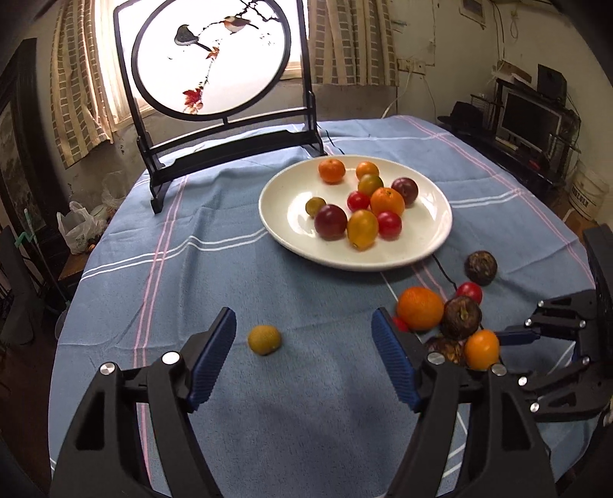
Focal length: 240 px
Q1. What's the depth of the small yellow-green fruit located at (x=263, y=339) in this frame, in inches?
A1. 7 inches

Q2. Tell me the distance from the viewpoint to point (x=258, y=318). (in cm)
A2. 21 centimetres

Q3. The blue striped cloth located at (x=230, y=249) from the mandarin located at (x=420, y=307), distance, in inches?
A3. 9 inches

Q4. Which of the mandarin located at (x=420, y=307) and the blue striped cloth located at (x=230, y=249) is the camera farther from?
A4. the blue striped cloth

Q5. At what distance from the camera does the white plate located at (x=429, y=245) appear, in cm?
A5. 23 centimetres

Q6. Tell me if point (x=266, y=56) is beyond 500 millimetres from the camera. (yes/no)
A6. no

